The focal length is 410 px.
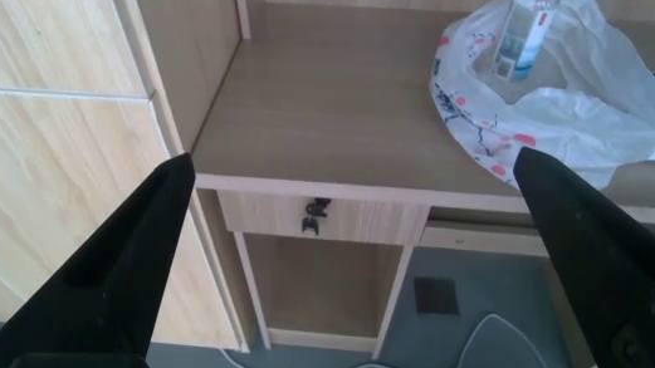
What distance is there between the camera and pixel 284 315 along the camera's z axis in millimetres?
979

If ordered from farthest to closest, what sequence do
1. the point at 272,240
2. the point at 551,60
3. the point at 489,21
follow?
the point at 272,240 → the point at 551,60 → the point at 489,21

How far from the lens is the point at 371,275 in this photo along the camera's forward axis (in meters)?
1.047

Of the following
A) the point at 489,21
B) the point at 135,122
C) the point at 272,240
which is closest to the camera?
the point at 135,122

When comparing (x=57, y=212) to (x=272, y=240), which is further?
(x=272, y=240)

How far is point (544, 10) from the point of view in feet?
1.694

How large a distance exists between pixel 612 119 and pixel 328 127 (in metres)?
0.350

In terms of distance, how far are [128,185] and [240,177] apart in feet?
0.520

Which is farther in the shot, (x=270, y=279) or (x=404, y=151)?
(x=270, y=279)

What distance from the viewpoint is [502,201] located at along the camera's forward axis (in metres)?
0.508

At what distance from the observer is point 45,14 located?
371 mm

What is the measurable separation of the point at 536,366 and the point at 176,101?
41.45 inches

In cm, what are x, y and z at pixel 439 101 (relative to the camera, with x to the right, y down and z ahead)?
(15.0, -11.0, 55.4)

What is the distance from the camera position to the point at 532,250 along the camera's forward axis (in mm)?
607

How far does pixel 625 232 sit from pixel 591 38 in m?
0.627

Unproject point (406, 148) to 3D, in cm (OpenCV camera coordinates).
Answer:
(10.6, -4.6, 55.2)

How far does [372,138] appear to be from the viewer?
1.847 feet

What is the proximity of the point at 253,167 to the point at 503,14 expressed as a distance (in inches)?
16.05

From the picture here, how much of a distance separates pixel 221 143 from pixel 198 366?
700 mm

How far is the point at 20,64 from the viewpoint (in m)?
0.414

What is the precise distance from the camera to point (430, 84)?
23.13 inches

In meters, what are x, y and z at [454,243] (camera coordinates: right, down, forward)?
(0.187, 0.087, 0.609)

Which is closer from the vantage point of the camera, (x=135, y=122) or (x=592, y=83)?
(x=135, y=122)
